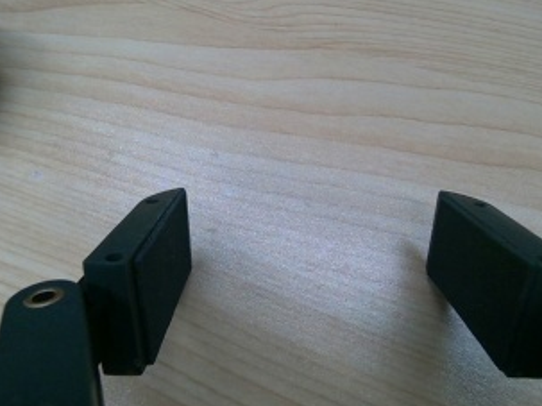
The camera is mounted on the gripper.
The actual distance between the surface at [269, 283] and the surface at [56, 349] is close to 0.060 m.
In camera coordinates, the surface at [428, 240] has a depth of 0.111 m.
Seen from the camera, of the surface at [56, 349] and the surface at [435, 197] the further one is the surface at [435, 197].
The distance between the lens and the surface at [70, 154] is 0.126 m.
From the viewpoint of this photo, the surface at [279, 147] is 0.127 m away.
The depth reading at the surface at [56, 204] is 0.117 m.
